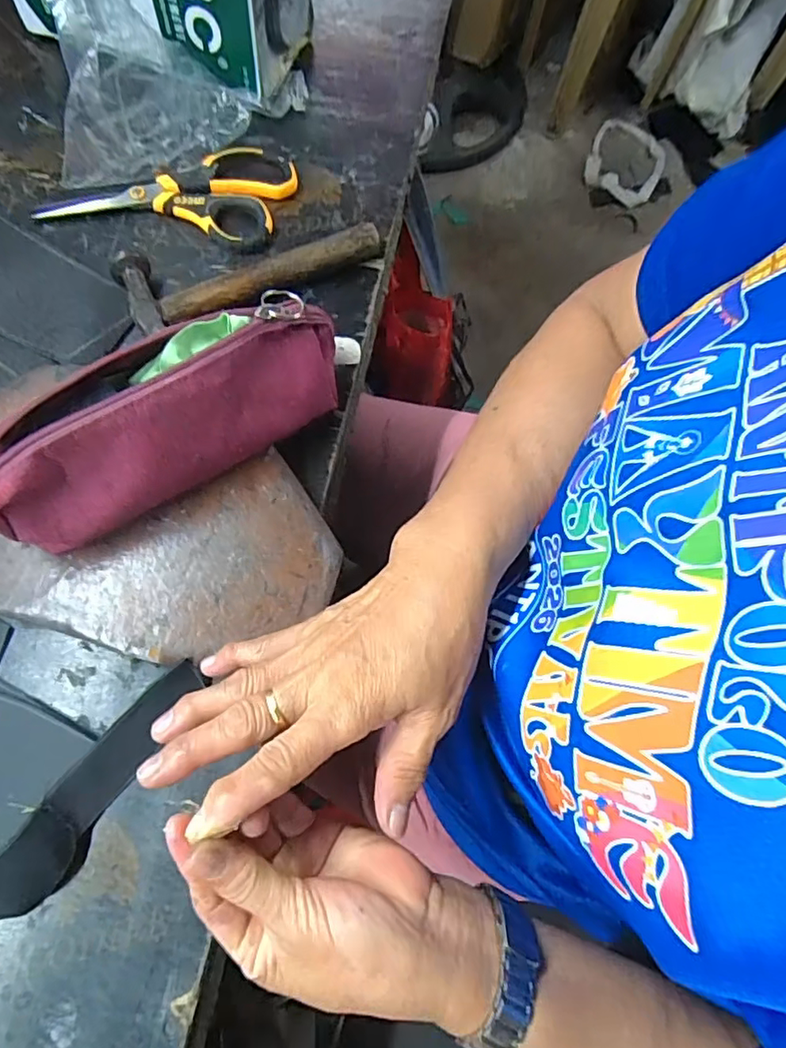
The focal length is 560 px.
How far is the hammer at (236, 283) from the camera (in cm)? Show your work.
Edge pixels: (129, 295), (381, 253)
Actual size parallel to the image plane ~ 18.9 cm
Apparent size = sqrt((381 - 129)**2 + (295 - 253)**2) = 255 px
Distance from the camera = focal length * actual size / apparent size = 560 * 18.9 / 255 = 41.5 cm
